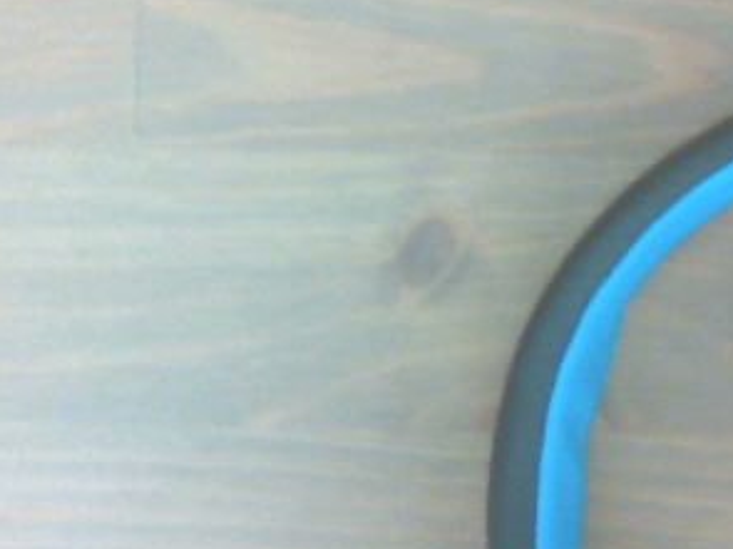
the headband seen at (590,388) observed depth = 23.0 cm
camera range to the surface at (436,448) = 25.0 cm
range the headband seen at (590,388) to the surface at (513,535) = 2.6 cm
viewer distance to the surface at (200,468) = 24.9 cm
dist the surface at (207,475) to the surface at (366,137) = 6.2 cm
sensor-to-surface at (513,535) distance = 22.1 cm
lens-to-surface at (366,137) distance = 25.3 cm
